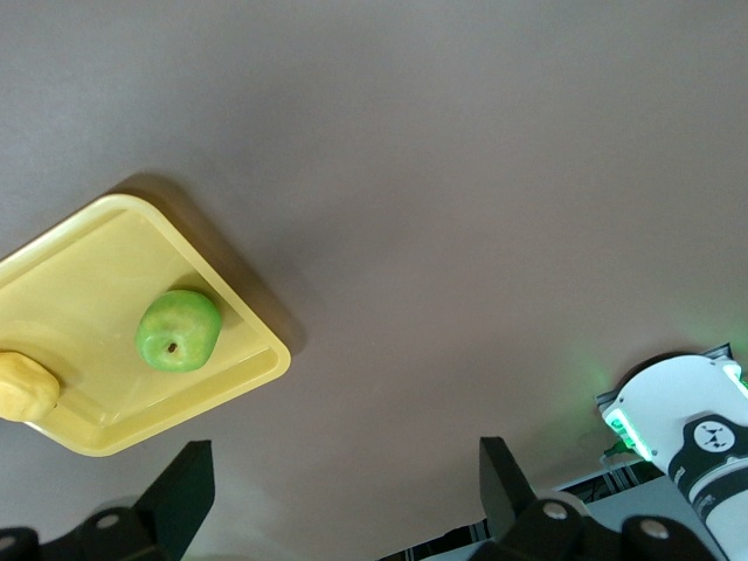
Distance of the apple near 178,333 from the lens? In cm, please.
Roughly 43.0 centimeters from the viewpoint.

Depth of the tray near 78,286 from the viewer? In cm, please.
46.6 centimeters, roughly.

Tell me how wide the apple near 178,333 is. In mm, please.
Best guess: 71 millimeters.

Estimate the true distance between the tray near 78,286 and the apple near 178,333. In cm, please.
Best guess: 13.3 centimeters.

